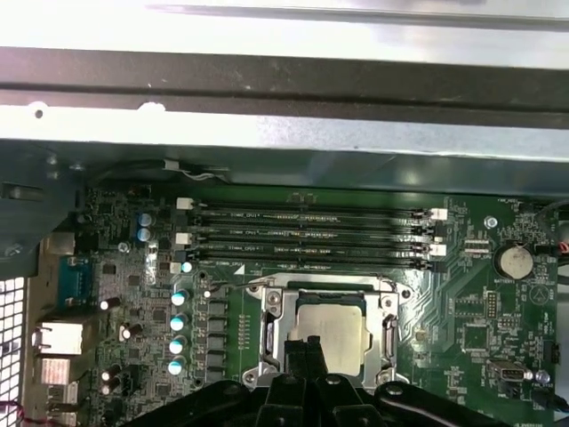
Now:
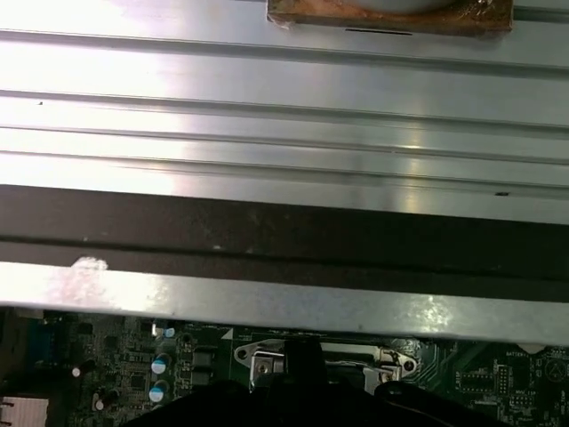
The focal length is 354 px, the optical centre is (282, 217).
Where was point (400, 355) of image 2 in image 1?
[398, 284]
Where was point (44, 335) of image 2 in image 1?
[74, 274]
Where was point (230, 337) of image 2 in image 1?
[242, 272]
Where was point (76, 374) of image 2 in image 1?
[104, 307]
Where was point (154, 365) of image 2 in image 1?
[173, 298]
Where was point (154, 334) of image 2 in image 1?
[172, 272]
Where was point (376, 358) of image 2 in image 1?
[376, 288]
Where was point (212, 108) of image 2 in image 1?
hidden
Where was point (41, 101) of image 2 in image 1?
hidden
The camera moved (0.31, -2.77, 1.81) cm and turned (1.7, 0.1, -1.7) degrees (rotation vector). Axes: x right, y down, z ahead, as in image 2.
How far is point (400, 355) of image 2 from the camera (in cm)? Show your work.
Same point in image 1: (398, 284)
Lens distortion: small
With the camera's turn undone = (398, 284) rotated by (-1.7, -0.1, 1.7) degrees = (396, 298)
Parallax in y = 298 - 355 = -57 px
Pixels from centre = 298 - 217 = 81 px
Depth = (focal length * move down - pixels from centre * move ahead) / parallax = (354 * (-2.77) - 81 * 1.81) / (-57) = (-980.58 - 146.61) / (-57) = -1127.19 / (-57) = 19.8 cm
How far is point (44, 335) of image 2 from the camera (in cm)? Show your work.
Same point in image 1: (74, 274)
Lens distortion: small
With the camera's turn undone = (74, 274) rotated by (-1.7, -0.1, 1.7) degrees = (70, 279)
Parallax in y = 279 - 335 = -56 px
Pixels from centre = 279 - 217 = 62 px
Depth = (focal length * move down - pixels from centre * move ahead) / parallax = (354 * (-2.77) - 62 * 1.81) / (-56) = (-980.58 - 112.22) / (-56) = -1092.8 / (-56) = 19.5 cm
